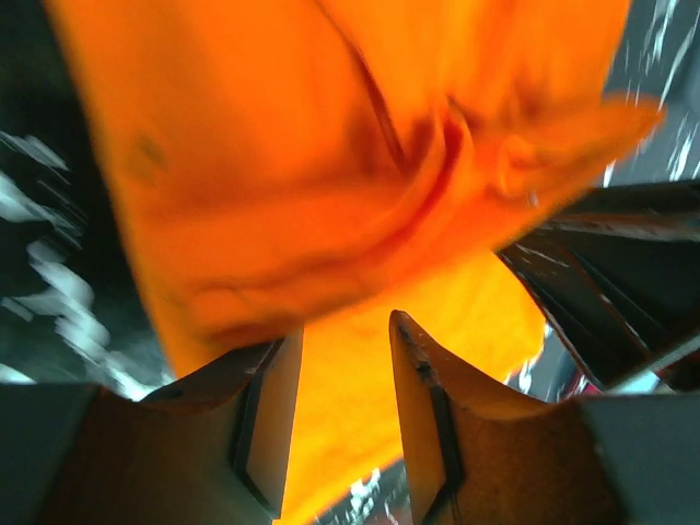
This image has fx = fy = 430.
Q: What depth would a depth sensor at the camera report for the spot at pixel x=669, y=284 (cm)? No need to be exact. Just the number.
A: 14
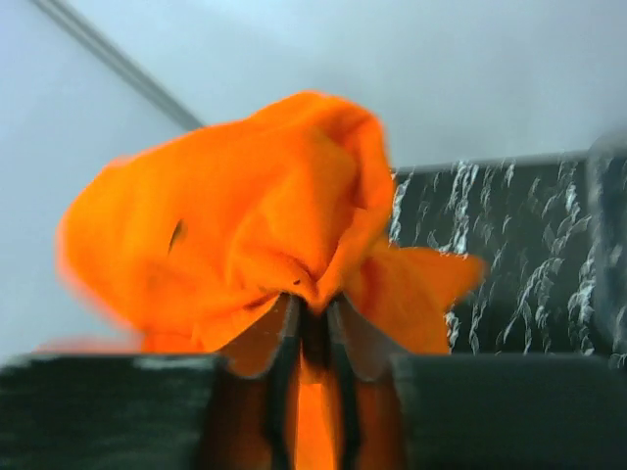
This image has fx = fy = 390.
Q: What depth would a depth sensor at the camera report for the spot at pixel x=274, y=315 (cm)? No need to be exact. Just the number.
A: 11
